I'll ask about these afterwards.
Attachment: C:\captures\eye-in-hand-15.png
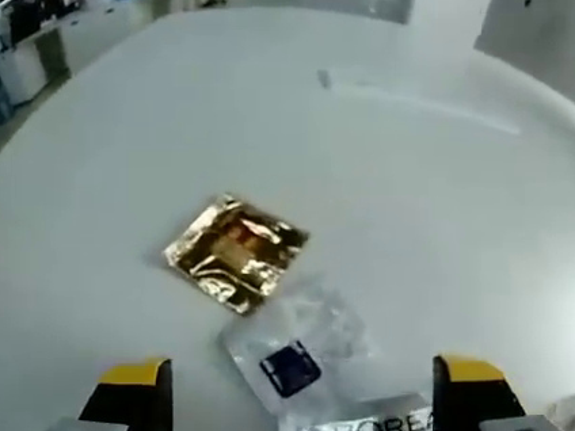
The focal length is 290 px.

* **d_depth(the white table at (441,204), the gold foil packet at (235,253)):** 36 mm
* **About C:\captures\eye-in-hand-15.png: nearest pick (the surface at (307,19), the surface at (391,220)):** the surface at (391,220)
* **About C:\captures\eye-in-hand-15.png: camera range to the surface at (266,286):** 149 mm
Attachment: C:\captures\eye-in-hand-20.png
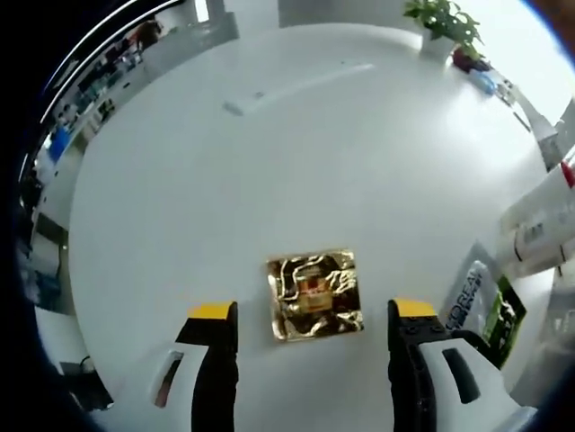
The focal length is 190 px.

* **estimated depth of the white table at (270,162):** 171 mm
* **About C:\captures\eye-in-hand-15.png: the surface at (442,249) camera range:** 170 mm
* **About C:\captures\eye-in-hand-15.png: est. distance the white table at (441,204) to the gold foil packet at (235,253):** 154 mm
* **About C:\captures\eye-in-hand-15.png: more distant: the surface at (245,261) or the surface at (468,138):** the surface at (468,138)
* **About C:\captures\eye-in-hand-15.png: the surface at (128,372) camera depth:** 79 mm
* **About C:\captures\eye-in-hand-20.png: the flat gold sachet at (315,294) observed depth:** 126 mm
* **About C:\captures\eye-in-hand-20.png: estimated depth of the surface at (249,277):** 132 mm
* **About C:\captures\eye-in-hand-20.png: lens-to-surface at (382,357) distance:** 105 mm
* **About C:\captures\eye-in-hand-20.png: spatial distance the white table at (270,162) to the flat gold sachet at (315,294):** 122 mm
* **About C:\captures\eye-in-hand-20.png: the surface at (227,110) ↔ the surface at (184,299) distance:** 230 mm
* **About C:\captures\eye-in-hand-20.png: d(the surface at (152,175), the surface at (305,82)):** 255 mm
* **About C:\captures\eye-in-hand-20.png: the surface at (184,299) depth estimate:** 123 mm
